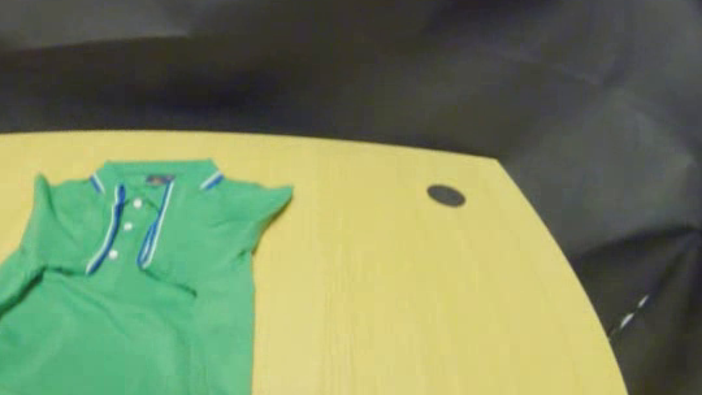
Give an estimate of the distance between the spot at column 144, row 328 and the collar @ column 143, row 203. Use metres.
The distance is about 0.196 metres.
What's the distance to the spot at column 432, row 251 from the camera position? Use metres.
Roughly 0.429 metres.
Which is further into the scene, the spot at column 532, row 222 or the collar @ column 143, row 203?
Looks like the spot at column 532, row 222.
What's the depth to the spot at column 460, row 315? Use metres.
I'd say 0.353 metres.
